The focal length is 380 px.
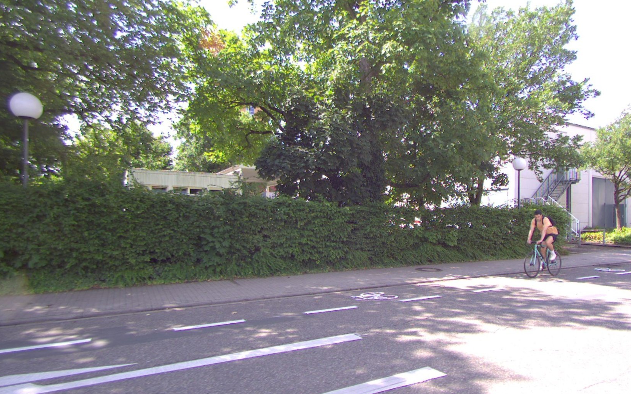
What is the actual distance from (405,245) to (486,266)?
247 cm

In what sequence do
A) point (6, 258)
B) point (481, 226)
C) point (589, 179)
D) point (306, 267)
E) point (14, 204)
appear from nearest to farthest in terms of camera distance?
1. point (14, 204)
2. point (6, 258)
3. point (306, 267)
4. point (481, 226)
5. point (589, 179)

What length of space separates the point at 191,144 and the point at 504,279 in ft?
111

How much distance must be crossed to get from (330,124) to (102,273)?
21.0ft

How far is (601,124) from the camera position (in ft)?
82.9

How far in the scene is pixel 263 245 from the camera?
9808 millimetres

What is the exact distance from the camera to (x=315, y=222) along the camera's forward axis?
1045cm

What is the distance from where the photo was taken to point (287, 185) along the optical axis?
12.1 metres

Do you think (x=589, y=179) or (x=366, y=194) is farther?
(x=589, y=179)

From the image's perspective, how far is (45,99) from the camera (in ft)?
37.7

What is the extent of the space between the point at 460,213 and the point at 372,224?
12.5 feet

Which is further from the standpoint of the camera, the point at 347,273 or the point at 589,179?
the point at 589,179

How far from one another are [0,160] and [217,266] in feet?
22.3

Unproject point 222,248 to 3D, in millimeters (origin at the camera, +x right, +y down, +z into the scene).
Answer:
(-2264, 1206, 9272)

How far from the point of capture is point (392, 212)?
11.7m

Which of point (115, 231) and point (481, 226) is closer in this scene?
point (115, 231)

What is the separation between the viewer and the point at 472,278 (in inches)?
361

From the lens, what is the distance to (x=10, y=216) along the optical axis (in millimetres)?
7442

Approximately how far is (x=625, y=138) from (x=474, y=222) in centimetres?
1589

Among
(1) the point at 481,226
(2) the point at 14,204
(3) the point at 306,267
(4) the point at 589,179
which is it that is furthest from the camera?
(4) the point at 589,179

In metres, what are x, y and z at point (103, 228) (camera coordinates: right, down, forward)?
(-4.46, 0.64, 8.10)

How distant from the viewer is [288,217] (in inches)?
401

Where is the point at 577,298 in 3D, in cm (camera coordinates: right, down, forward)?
(483, 180, 677)
